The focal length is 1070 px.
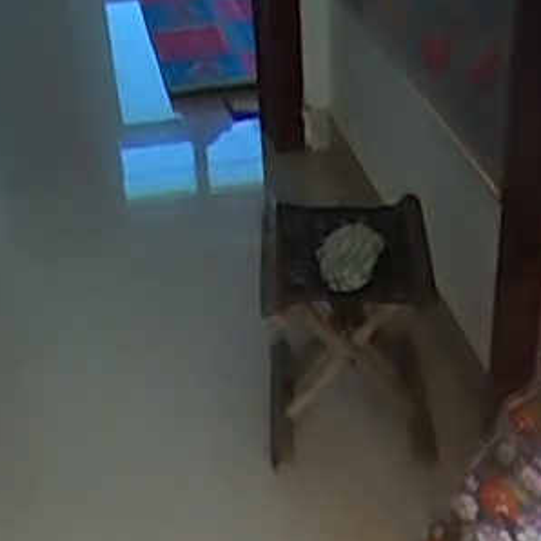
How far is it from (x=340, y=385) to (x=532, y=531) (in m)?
1.38

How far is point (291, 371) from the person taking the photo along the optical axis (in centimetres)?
188.1

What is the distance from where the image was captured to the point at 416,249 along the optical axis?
1763mm

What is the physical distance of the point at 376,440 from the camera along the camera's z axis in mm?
1767

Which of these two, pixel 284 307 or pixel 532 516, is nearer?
pixel 532 516

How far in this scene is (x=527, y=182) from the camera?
52.15 inches

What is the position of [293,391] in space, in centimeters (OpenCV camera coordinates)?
(3.9, 20.9, 184.9)

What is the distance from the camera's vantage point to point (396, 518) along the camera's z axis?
176.3 cm

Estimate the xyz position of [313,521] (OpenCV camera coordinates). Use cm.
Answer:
(6.9, 41.2, 174.3)

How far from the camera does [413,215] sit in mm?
1808

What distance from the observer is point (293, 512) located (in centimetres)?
174.9

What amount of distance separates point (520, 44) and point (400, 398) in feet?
2.40

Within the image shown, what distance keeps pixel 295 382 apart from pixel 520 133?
0.73 meters

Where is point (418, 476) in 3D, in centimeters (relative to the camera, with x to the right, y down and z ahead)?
(24.6, 34.3, 176.4)

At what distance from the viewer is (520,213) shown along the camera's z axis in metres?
1.36

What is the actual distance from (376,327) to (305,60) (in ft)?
4.38

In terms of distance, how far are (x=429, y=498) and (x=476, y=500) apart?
1385 millimetres

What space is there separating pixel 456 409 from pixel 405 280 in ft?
0.78

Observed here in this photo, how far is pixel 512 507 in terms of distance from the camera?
0.42 m
